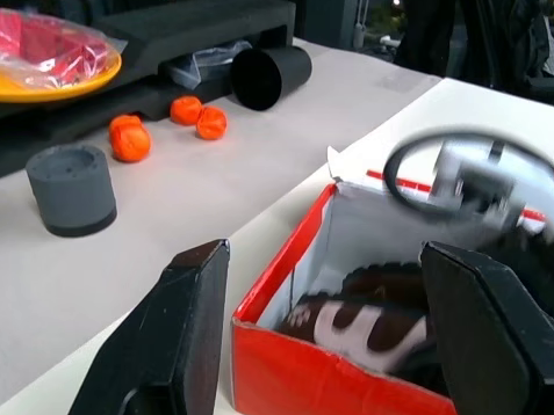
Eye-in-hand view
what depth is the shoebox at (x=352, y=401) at 20.5 centimetres
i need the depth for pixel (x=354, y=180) 30.9 centimetres
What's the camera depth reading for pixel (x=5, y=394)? 26.3 centimetres
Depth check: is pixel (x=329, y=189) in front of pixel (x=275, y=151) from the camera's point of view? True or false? true
